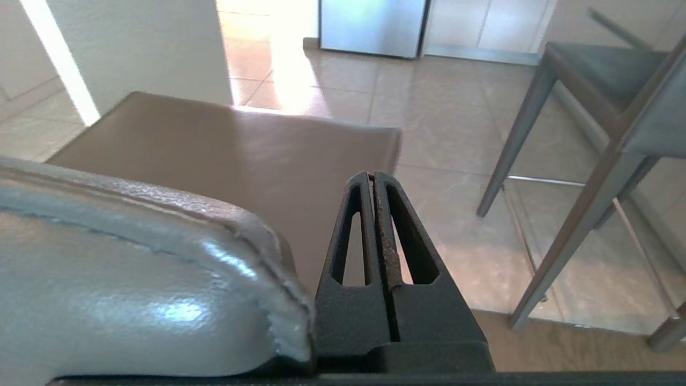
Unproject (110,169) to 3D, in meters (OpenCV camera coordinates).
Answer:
(-0.254, -0.030, 0.371)

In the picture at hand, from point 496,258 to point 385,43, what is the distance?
159.7 cm

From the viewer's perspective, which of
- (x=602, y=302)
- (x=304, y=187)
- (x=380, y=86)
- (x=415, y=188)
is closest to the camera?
(x=304, y=187)

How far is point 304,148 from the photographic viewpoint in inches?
16.23

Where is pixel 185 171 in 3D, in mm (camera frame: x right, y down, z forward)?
(-174, -28, 374)

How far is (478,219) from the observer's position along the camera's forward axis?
1.194 meters

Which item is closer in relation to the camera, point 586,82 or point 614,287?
point 586,82

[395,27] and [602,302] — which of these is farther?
[395,27]

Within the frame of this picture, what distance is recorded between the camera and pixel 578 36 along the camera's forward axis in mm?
1795

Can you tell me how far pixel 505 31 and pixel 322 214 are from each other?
223.6cm

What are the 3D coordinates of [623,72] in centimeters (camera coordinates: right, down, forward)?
(58.0, -26.2, 72.1)

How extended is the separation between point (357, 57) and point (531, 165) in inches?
49.88

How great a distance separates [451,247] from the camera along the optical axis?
1088 mm

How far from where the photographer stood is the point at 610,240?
1.159m

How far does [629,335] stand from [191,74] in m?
1.357

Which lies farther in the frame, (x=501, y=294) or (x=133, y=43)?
(x=501, y=294)

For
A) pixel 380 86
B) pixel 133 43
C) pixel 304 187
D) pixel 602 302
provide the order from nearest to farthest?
pixel 304 187 → pixel 133 43 → pixel 602 302 → pixel 380 86

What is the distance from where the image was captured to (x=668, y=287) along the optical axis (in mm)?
1029

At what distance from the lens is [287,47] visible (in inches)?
89.20

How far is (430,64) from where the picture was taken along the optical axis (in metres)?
2.181

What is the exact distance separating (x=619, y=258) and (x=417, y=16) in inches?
63.75

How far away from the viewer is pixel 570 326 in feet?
2.995

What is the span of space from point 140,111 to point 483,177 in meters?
1.226
